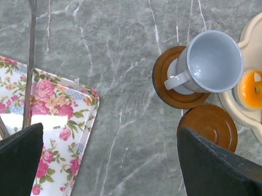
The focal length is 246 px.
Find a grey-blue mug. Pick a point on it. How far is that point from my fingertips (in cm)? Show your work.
Where the fingertips would meet: at (109, 130), depth ≈ 14.9 cm
Grey-blue mug: at (210, 62), depth ≈ 37.5 cm
Ahead = object depth - fingertip depth = 37.5 - 14.9 = 22.6 cm
Right of the fingertips ≈ 14.6 cm
Down from the fingertips ≈ -7.8 cm
Total distance = √(ahead² + right² + down²) = √(22.6² + 14.6² + (-7.8)²) = 28.0 cm
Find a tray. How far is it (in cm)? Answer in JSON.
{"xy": [55, 137], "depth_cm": 37.2}
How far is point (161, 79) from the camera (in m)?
0.41
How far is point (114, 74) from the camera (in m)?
0.41
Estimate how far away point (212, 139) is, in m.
0.42
